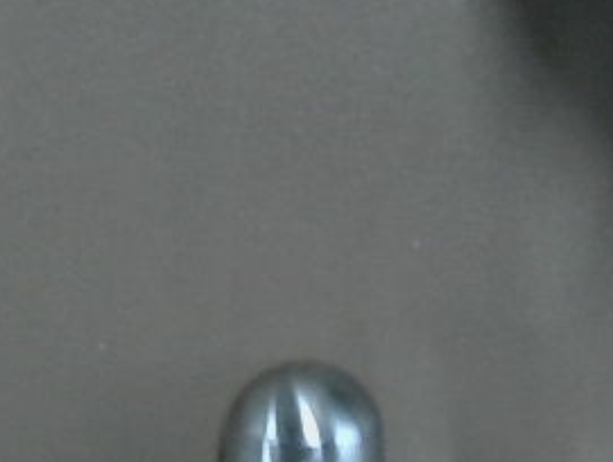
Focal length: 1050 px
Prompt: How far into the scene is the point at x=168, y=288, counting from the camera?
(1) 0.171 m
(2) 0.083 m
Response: 1

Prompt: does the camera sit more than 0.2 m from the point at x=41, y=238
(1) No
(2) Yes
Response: 1

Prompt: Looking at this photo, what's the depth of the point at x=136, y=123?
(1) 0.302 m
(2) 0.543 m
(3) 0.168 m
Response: 3

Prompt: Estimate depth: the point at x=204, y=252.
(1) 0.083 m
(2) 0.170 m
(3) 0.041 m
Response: 2

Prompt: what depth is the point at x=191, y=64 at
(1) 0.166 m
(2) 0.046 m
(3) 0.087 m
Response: 1

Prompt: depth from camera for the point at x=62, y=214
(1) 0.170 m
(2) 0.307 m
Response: 1

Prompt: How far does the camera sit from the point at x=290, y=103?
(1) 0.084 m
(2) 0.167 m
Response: 2

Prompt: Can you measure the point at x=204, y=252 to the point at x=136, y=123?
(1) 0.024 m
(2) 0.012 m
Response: 1

